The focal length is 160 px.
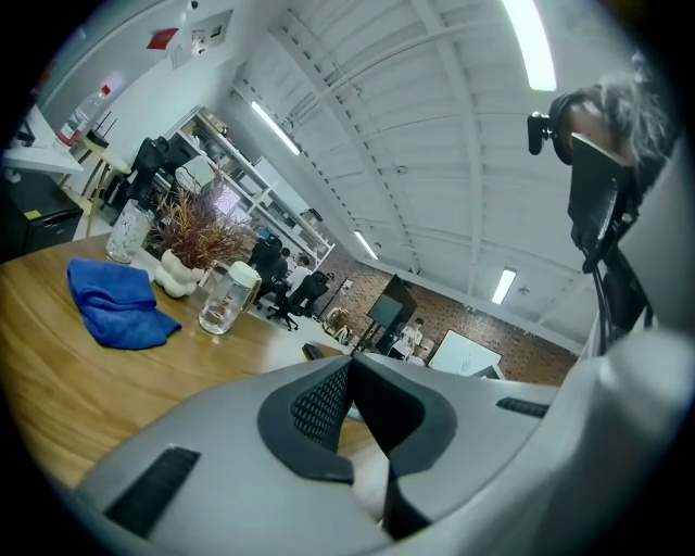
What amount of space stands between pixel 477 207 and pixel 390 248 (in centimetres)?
261.5

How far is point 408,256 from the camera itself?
3746mm

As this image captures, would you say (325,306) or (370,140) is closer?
(370,140)

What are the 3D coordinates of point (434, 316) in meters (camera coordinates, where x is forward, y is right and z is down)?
(3.325, 1.902, 0.894)

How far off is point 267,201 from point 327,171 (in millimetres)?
1322

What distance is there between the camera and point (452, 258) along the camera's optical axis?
2916 millimetres

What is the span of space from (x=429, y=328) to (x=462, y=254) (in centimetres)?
167.2

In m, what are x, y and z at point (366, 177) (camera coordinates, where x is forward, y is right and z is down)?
(2.491, 0.297, -1.652)

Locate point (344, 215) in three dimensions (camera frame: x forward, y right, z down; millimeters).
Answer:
(3971, -99, -1526)

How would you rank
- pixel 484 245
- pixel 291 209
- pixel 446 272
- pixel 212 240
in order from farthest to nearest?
pixel 446 272, pixel 291 209, pixel 484 245, pixel 212 240

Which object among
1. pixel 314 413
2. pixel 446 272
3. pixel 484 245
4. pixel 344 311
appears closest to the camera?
pixel 314 413

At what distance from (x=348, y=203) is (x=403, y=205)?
1.415 metres

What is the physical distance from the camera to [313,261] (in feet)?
12.431

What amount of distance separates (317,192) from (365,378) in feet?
13.482

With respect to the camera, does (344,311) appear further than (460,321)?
Yes

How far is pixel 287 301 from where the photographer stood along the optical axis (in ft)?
8.057

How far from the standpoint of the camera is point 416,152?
63.57 inches

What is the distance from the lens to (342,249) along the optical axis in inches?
189.98

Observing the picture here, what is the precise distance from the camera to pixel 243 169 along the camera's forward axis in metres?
2.370

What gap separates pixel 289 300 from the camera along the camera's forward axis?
8.010ft

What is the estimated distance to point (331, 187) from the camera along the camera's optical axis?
3314 millimetres

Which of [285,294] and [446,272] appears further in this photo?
[446,272]

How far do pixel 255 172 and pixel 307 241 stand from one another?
6.452 feet
